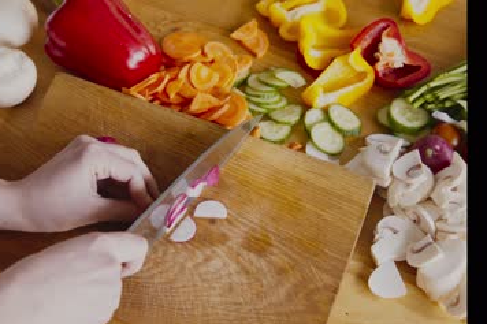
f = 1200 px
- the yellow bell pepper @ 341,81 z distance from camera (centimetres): 109.0
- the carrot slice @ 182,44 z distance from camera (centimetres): 110.2
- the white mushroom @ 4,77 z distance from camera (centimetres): 104.1
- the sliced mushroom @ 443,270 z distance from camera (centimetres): 97.2
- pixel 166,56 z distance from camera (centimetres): 110.6
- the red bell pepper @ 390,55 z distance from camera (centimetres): 108.9
